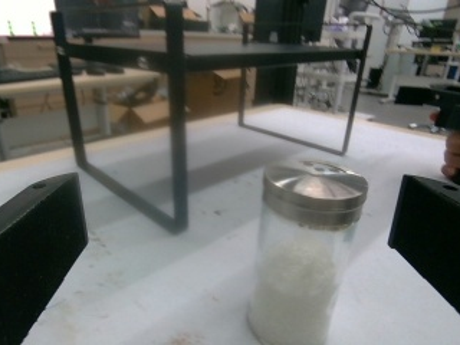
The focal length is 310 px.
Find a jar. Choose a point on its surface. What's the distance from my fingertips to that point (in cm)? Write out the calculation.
Where the fingertips would meet: at (232, 193), depth ≈ 11.4 cm
Jar: at (305, 252), depth ≈ 14.4 cm
Forward = object depth − fingertip depth = 14.4 − 11.4 = 3.0 cm
Right of the fingertips ≈ 3.6 cm
Down from the fingertips ≈ 2.9 cm
Total distance = √(forward² + right² + down²) = √(3.0² + 3.6² + 2.9²) = 5.5 cm
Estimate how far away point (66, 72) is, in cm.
35.6
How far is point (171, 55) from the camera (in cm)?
21.1
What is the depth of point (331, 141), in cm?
53.4
